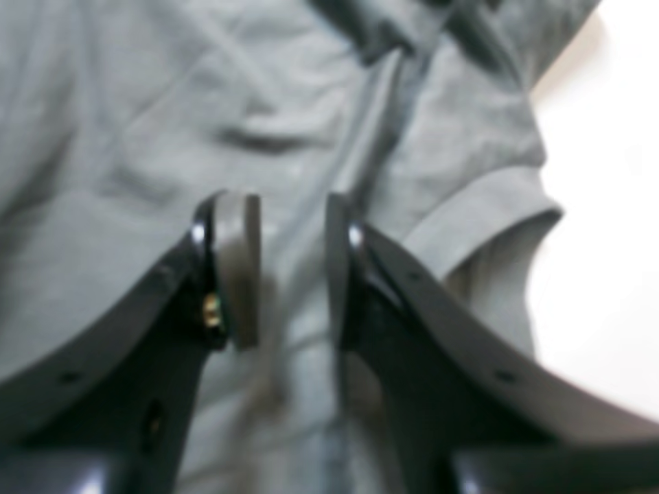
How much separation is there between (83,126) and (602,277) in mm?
249

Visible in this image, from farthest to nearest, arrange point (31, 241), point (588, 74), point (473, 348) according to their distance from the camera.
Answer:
1. point (588, 74)
2. point (31, 241)
3. point (473, 348)

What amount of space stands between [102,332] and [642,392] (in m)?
0.228

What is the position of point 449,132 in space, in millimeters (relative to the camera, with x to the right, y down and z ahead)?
(48, -47, 159)

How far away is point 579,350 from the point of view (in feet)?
0.610

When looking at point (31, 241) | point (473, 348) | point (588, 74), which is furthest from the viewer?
point (588, 74)

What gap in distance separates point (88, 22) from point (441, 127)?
0.170m

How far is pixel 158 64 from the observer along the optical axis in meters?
0.163

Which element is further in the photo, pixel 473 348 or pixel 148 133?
pixel 148 133

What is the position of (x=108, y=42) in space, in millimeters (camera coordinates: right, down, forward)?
(-101, -94, 162)

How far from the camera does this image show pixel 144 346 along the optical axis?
0.065 metres

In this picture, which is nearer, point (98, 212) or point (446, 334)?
point (446, 334)

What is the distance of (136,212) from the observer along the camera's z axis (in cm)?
15.3

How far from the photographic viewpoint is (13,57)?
153 mm

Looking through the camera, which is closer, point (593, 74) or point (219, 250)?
point (219, 250)

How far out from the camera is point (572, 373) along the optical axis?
7.24 inches

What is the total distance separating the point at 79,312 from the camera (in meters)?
0.145

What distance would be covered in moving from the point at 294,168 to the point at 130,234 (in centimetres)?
7.5

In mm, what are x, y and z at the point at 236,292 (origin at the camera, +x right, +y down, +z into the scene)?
(-23, 11, 92)

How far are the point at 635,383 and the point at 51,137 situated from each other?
0.936 ft

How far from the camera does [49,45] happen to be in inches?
6.13

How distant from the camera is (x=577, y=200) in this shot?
0.197m

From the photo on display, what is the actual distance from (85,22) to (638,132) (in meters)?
0.280
